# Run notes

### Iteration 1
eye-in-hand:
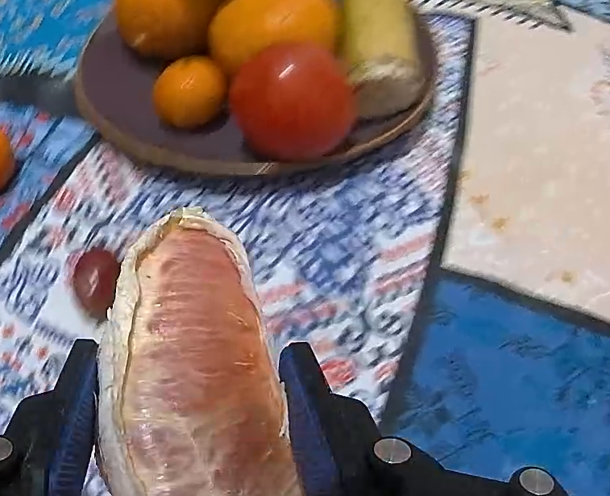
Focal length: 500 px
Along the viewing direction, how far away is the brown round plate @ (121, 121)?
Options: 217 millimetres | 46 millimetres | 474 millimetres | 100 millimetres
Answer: 217 millimetres
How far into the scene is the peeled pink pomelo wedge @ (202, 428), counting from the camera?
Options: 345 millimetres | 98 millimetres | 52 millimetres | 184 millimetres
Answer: 98 millimetres

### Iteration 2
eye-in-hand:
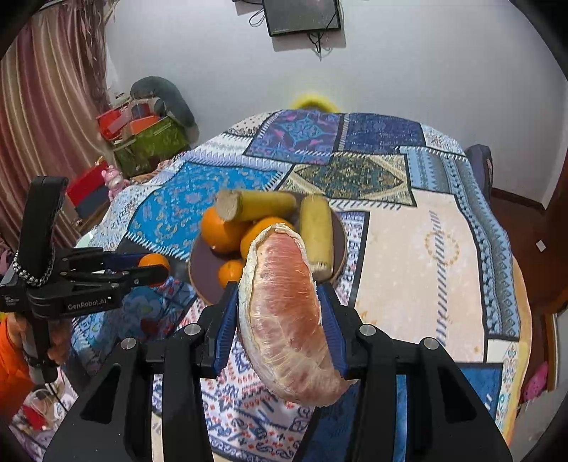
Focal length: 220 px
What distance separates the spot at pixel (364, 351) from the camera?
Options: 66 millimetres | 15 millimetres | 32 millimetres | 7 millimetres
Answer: 66 millimetres
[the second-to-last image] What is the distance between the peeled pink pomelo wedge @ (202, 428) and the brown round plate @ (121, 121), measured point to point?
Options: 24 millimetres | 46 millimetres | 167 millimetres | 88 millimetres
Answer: 167 millimetres
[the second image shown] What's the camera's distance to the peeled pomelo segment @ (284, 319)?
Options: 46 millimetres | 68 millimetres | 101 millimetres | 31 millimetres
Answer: 101 millimetres
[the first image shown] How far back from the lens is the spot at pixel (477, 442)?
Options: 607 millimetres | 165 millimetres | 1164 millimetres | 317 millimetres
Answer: 165 millimetres
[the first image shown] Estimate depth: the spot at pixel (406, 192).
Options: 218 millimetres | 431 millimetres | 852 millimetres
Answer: 218 millimetres
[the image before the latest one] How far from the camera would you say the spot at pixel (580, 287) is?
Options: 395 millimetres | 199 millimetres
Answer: 199 millimetres
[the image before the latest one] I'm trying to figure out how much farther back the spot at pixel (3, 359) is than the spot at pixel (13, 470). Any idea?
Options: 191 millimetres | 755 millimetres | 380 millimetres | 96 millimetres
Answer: 96 millimetres
